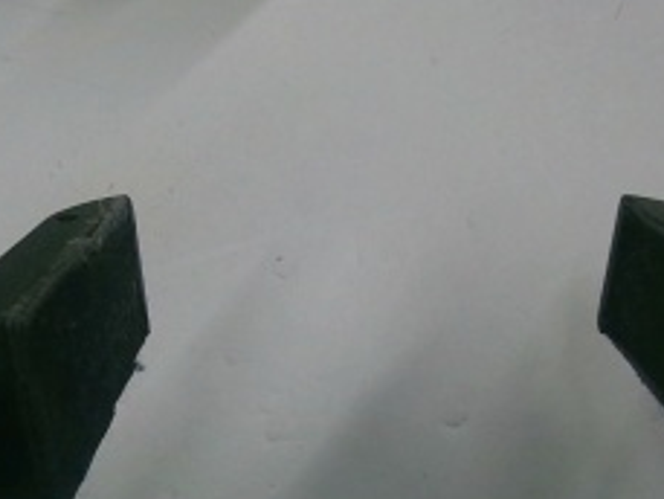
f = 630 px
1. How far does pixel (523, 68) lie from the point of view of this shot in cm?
16.9 centimeters
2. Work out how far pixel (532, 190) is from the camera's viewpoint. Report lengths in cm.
14.4 centimeters
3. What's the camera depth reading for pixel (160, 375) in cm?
14.2 centimeters
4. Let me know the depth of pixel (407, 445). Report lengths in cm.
11.6 centimeters
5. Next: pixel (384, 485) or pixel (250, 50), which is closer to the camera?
pixel (384, 485)
